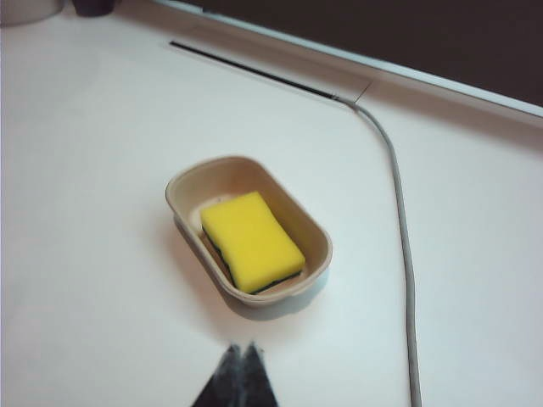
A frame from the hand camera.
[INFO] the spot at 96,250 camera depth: 419 mm
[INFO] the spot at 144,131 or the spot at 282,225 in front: the spot at 282,225
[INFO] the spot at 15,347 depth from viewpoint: 345 mm
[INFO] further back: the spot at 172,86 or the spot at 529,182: the spot at 172,86
